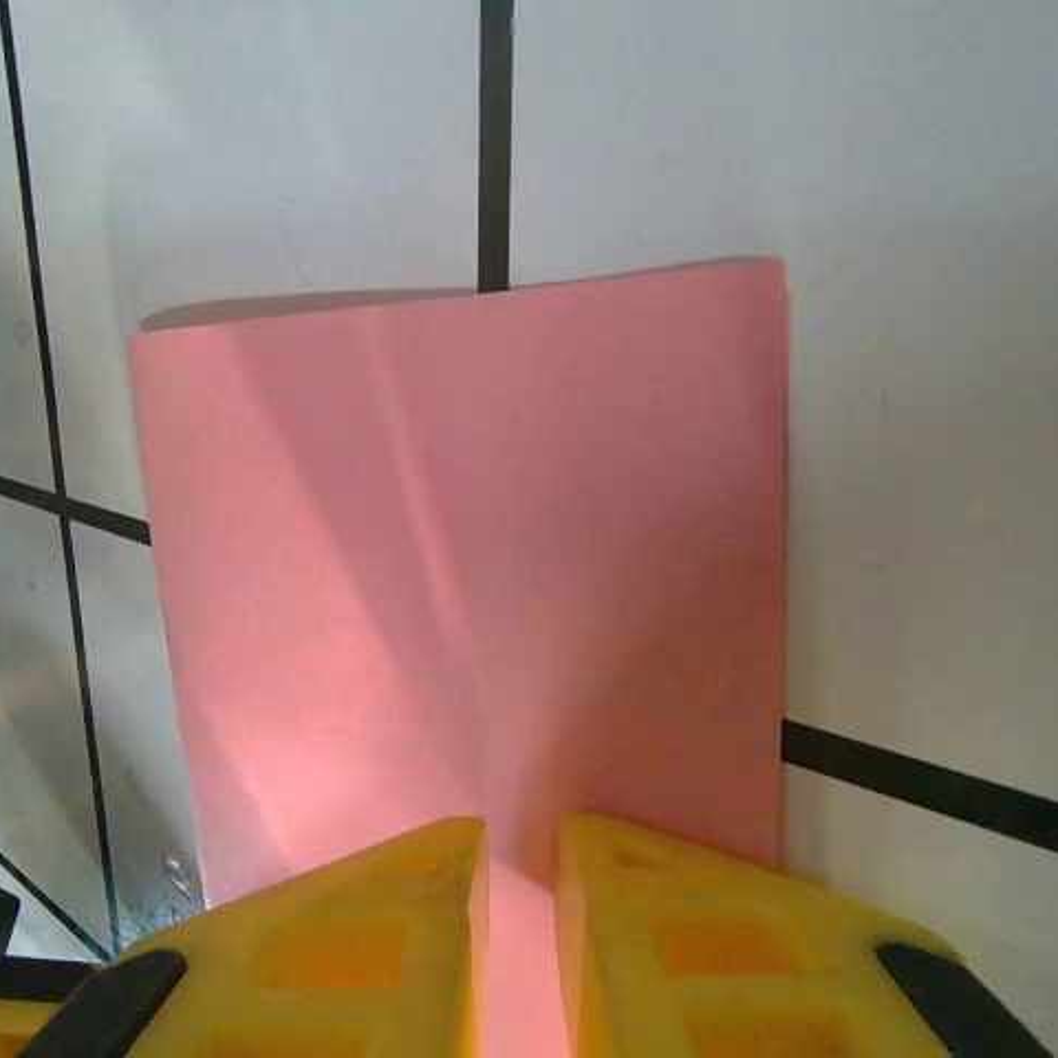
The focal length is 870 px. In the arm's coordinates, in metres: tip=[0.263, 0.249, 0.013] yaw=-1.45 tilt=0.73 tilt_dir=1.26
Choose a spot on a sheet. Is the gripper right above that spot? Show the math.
Sheet: at (463, 552)
Spot straight below the gripper: (538, 850)
Error right in the image ≈ -0.008 m
Error up in the image ≈ 0.032 m
Image right, in the arm's axes = (cos(yaw), sin(yaw)) = (cos(-1.45), sin(-1.45)) = (0.121, -0.993)
Image up, in the arm's axes = (-sin(yaw), cos(yaw)) = (0.993, 0.121)
Move = error right * image right + error up * image up = -0.008 * (0.121, -0.993) + 0.032 * (0.993, 0.121) = (0.031, 0.012) m
Target = tip + move = (0.263, 0.249) + (0.031, 0.012) = (0.294, 0.261) m
Length of the move = sqrt(0.031^2 + 0.012^2) = 0.033 m
Lined up (within 0.02 m)? 0.033 >= 0.02, so no
